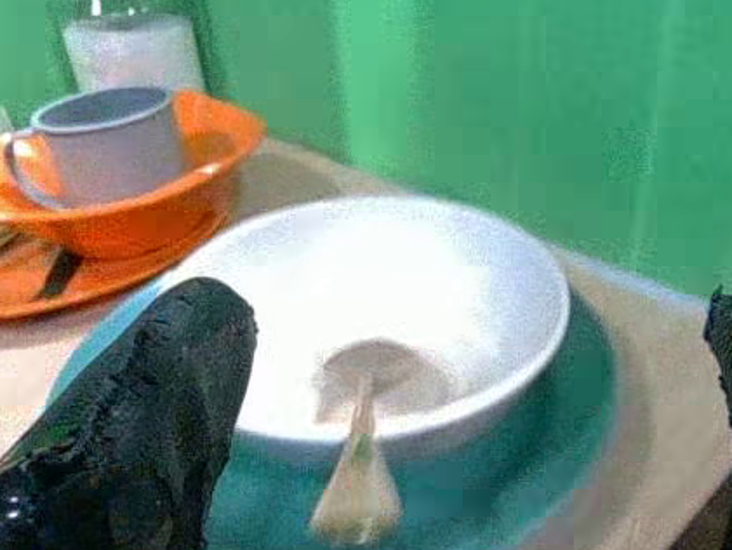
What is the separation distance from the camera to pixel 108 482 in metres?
0.065

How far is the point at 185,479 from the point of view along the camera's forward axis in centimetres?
7.8

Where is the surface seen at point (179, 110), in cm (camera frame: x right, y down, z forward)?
(-12.4, -11.1, 48.4)

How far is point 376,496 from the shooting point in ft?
0.651

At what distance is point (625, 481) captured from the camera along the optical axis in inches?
10.22

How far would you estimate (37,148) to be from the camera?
0.442 meters

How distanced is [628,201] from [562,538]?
0.180m

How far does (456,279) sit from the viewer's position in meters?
0.300

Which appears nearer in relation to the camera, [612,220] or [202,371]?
[202,371]

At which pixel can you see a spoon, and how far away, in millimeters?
(355,456), 200 millimeters

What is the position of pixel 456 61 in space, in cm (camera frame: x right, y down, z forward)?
(5.2, -12.3, 39.9)

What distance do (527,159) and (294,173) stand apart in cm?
19.3

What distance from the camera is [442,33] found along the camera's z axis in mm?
399

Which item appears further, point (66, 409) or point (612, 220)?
point (612, 220)

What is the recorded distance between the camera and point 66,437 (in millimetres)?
65

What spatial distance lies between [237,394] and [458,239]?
0.701 ft

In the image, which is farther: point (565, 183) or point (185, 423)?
point (565, 183)

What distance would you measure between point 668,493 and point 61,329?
11.75 inches
